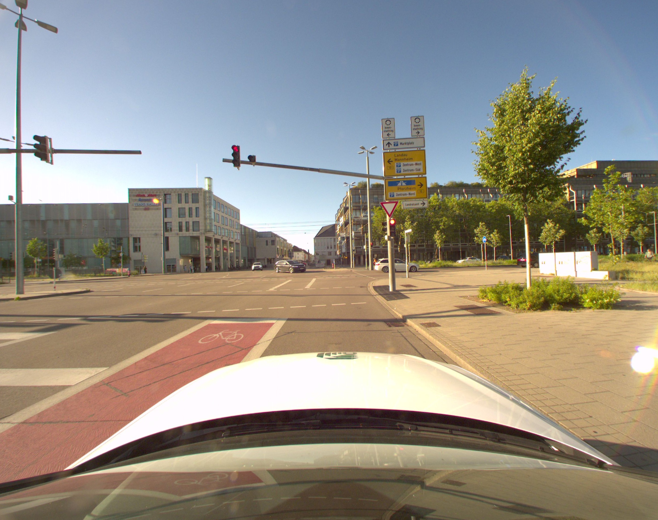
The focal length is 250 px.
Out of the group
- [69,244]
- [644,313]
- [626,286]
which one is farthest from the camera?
[69,244]

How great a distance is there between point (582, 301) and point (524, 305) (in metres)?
1.50

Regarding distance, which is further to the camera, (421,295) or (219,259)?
(219,259)

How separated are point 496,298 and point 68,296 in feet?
58.8

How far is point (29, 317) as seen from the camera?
7.08m

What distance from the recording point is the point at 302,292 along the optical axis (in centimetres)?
1141

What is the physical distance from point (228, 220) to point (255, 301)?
7673 centimetres

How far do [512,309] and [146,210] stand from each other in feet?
247

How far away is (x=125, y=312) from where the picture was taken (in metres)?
7.56

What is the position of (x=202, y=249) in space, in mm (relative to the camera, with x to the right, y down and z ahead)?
(-32893, -2224, 61665)

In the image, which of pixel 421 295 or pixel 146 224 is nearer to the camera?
pixel 421 295

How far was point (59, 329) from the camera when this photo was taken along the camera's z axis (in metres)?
5.65

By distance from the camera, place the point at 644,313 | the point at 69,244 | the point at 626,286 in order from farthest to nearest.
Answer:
the point at 69,244 → the point at 626,286 → the point at 644,313

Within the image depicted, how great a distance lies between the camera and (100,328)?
5681 mm

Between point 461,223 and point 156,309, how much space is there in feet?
213

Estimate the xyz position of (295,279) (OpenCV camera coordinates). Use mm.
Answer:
(-3129, 1668, 20107)

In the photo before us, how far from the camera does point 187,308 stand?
8.11 metres

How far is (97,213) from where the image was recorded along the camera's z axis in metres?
59.8

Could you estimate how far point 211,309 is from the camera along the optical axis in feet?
25.8

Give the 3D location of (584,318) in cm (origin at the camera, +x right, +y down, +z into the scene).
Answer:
(521, 122, 511)

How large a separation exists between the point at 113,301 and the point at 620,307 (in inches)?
636

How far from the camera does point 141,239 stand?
6040 centimetres

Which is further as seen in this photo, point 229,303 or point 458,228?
point 458,228
